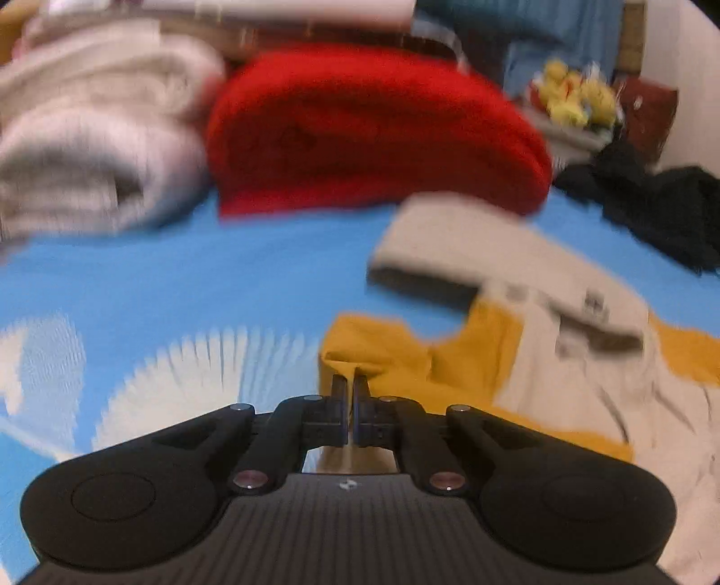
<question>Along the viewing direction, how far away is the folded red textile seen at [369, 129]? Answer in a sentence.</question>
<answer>That's 386 mm.</answer>
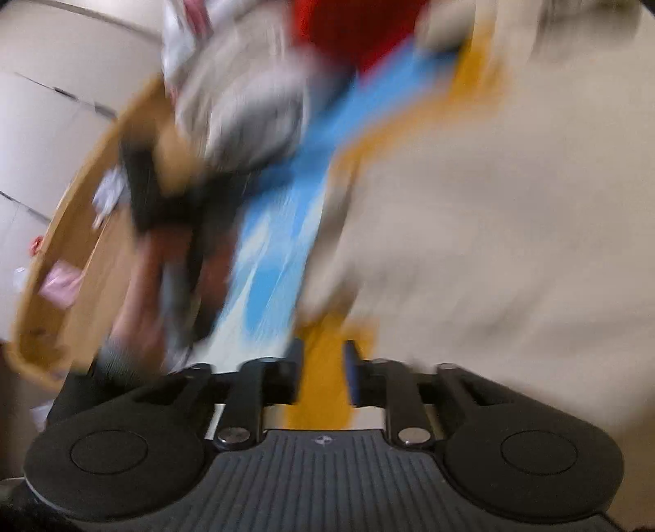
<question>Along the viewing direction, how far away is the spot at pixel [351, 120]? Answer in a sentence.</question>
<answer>That's 502 mm.</answer>
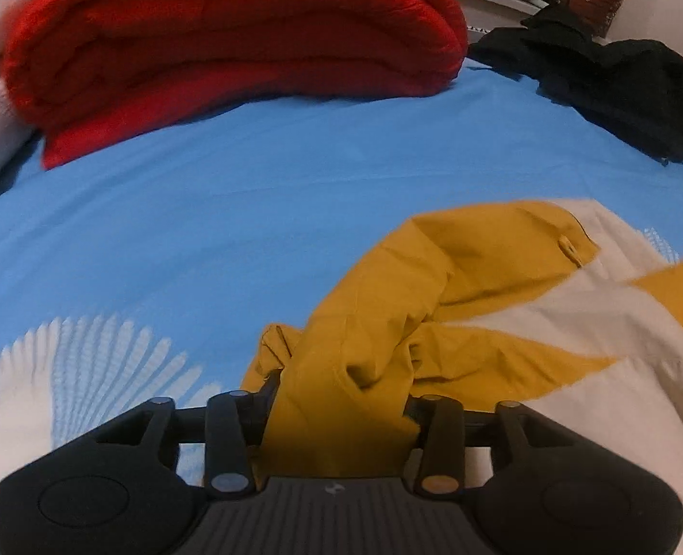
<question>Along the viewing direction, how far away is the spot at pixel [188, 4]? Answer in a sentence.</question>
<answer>That's 233 mm.</answer>
